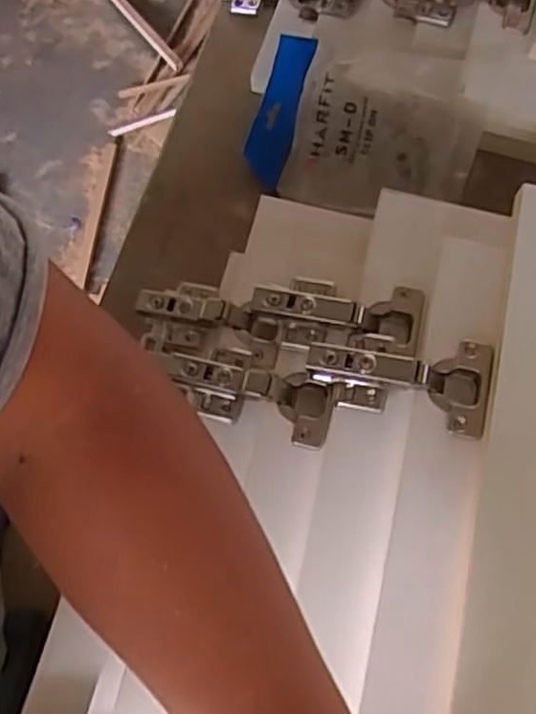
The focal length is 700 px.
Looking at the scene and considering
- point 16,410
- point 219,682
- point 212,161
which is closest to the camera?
point 16,410

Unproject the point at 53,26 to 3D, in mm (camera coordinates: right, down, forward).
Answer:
(-516, -796, 1655)

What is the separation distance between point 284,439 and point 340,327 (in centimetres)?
8.2

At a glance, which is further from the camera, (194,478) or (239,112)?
(239,112)

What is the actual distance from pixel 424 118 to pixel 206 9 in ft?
4.432

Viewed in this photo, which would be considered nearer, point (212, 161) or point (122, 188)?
point (212, 161)

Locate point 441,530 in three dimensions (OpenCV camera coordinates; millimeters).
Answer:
(101, 100, 413)

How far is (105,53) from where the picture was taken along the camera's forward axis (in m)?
1.637

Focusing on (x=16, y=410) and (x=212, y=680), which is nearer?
(x=16, y=410)

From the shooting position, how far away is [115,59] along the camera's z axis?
1618 mm

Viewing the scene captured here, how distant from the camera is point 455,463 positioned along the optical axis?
0.425 metres

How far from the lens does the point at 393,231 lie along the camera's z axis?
1.591ft

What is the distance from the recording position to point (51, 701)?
18.41 inches

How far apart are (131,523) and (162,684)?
6.5 cm

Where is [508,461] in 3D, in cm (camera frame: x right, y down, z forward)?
(15.8, 6.8, 46.4)

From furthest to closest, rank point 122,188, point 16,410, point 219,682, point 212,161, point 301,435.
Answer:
point 122,188, point 212,161, point 301,435, point 219,682, point 16,410

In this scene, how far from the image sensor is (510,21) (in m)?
0.545

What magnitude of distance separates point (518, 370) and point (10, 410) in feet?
1.116

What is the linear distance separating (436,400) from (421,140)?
0.707ft

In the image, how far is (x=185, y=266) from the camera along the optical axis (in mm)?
622

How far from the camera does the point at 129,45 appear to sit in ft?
5.410

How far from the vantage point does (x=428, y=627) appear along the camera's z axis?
0.394m

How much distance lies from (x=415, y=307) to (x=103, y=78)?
1382 millimetres
